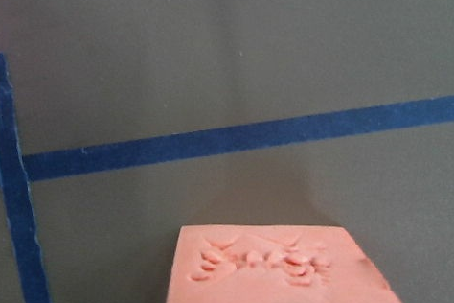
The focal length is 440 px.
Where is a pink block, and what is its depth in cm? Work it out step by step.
Pixel: (244, 281)
Edges: (170, 281), (386, 281)
Size in the image = 386 - 170 = 216 px
True size ~ 6.0 cm
Distance = focal length * true size / size in the image = 440 * 6.0 / 216 = 12.2 cm
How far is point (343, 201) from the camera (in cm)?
16.9
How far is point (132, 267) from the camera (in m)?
0.165
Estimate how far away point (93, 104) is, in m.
0.158
